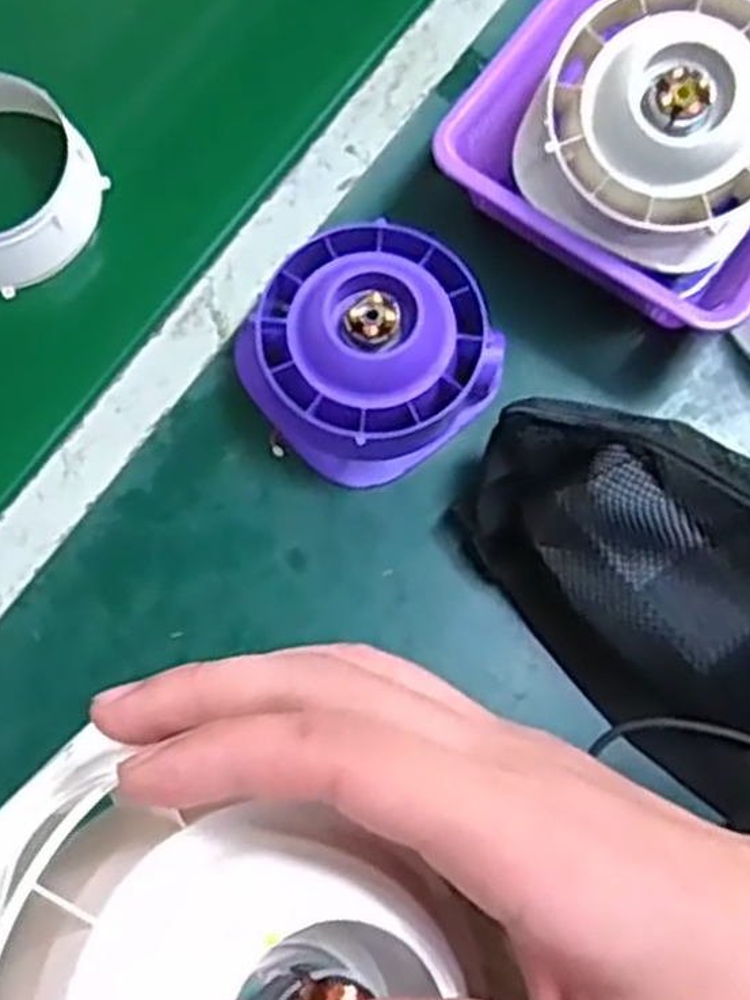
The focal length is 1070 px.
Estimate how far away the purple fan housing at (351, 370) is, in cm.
61.3
